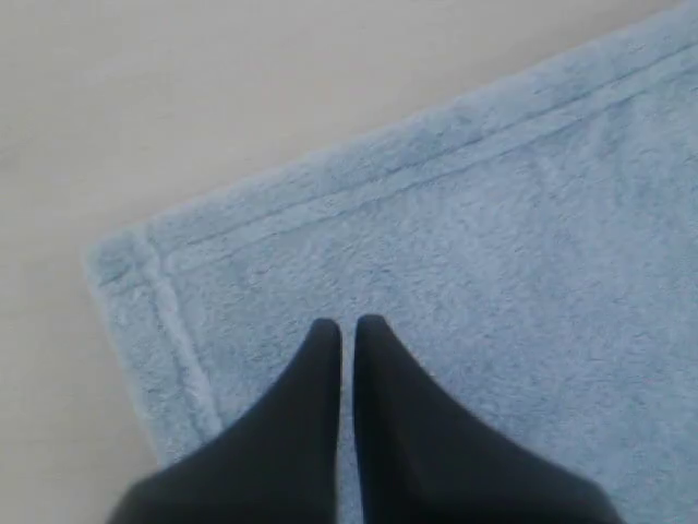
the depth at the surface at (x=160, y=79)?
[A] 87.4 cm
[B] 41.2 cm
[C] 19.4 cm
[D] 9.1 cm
[C]
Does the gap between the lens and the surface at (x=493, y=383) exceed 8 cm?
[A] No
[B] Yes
[B]
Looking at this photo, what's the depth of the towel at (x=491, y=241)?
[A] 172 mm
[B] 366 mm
[A]
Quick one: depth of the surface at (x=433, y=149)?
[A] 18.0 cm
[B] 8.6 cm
[A]
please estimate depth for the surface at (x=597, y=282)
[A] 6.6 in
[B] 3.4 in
[A]
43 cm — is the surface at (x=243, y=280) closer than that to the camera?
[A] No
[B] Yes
[B]
